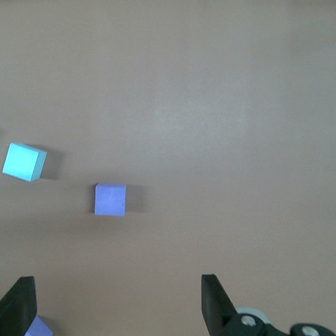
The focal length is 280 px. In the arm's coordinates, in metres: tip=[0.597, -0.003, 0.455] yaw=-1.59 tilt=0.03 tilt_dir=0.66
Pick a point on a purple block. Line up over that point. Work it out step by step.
Purple block: at (110, 198)
Where the gripper would land: (135, 184)
Offset right in the image: about -0.048 m
Offset up in the image: about -0.021 m
Image right, in the arm's axes = (cos(yaw), sin(yaw)) = (cos(-1.59), sin(-1.59)) = (-0.019, -1.000)
Image up, in the arm's axes = (-sin(yaw), cos(yaw)) = (1.000, -0.019)
Move = offset right * image right + offset up * image up = -0.048 * (-0.019, -1.000) + (-0.021) * (1.000, -0.019) = (-0.020, 0.048) m
New position = tip + move = (0.597, -0.003) + (-0.020, 0.048) = (0.577, 0.045) m
Distance to move = sqrt((-0.020)^2 + 0.048^2) = 0.052 m
Lined up to begin with (within 0.02 m)? 0.052 >= 0.02, so no
